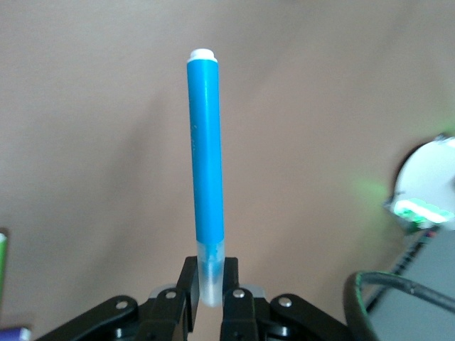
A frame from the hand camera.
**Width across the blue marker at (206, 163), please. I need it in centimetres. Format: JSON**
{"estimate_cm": 1.5}

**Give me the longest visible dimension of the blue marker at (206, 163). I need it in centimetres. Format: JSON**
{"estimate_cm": 12.9}

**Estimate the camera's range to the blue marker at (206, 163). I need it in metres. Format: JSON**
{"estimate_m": 0.133}

